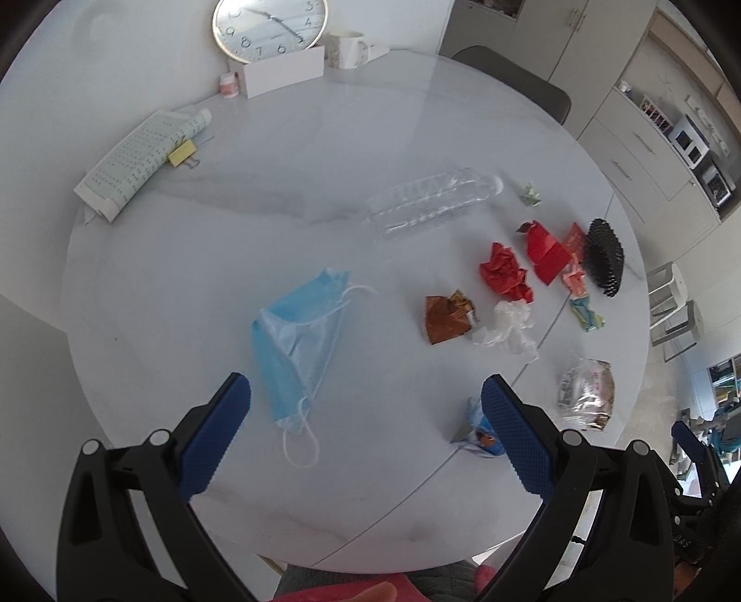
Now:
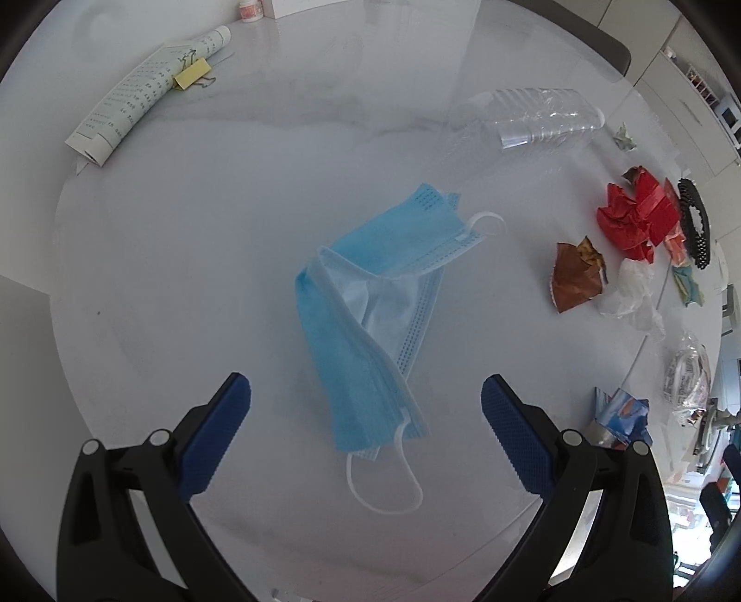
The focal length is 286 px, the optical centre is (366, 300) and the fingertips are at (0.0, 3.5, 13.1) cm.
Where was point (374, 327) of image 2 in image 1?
[298, 354]
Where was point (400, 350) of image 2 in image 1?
[314, 368]
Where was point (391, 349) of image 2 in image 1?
[308, 367]
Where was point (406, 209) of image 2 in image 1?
[312, 285]
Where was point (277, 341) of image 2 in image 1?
[239, 364]
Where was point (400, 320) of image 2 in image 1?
[315, 349]
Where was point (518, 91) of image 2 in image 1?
[420, 181]
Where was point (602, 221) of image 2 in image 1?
[483, 273]
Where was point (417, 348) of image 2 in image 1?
[325, 367]
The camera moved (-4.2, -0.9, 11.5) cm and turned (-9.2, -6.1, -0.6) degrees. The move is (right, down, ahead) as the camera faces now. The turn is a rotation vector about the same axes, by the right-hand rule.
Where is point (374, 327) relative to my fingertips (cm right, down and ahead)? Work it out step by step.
In image 1: (298, 354)
Lens distortion: small
Corrected for the turn = (298, 354) rotated by (9.2, 6.1, 0.6) degrees = (330, 306)
Shift in x = 330 - 374 = -44 px
Pixels from centre = 330 - 366 = -36 px
Depth = (focal length * move right - pixels from centre * move ahead) / shift = (286 * (-4.2) - (-36) * 11.5) / (-44) = (-1201.2 - (-414)) / (-44) = -787.2 / (-44) = 17.9 cm
Right of the camera = (x - centre x) * depth / focal length = (374 - 366) * 17.9 / 286 = 0.5 cm
Down from the camera = (y - centre y) * depth / focal length = (327 - 300) * 17.9 / 286 = 1.7 cm
From the fingertips = (right, down, depth) - fingertips = (0.5, 1.7, 17.9) - (0.0, 3.5, 13.1) = (0.5, -1.8, 4.8) cm
Would the fingertips close on that exact spot? no
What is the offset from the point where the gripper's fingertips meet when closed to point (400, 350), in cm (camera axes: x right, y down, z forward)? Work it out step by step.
In image 1: (314, 368)
Lens distortion: small
Corrected for the turn = (314, 368) rotated by (9.2, 6.1, 0.6) degrees = (345, 320)
Shift in x = 345 - 400 = -55 px
Pixels from centre = 345 - 366 = -21 px
Depth = (focal length * move right - pixels from centre * move ahead) / shift = (286 * (-4.2) - (-21) * 11.5) / (-55) = (-1201.2 - (-241.5)) / (-55) = -959.7 / (-55) = 17.4 cm
Right of the camera = (x - centre x) * depth / focal length = (400 - 366) * 17.4 / 286 = 2.1 cm
Down from the camera = (y - centre y) * depth / focal length = (350 - 300) * 17.4 / 286 = 3.0 cm
From the fingertips = (right, down, depth) - fingertips = (2.1, 3.0, 17.4) - (0.0, 3.5, 13.1) = (2.1, -0.5, 4.3) cm
Would the fingertips close on that exact spot? no
